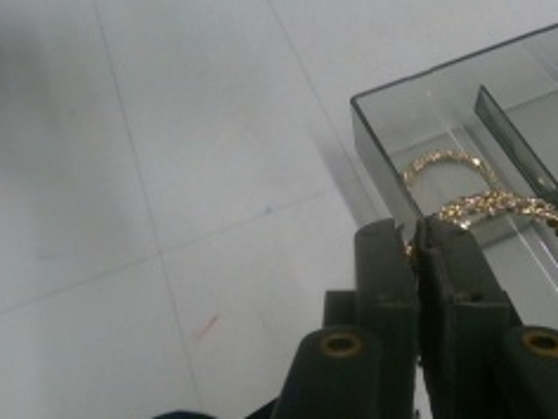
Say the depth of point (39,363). 21.4 cm
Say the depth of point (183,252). 22.7 cm
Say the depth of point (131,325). 21.5 cm
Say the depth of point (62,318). 22.2 cm
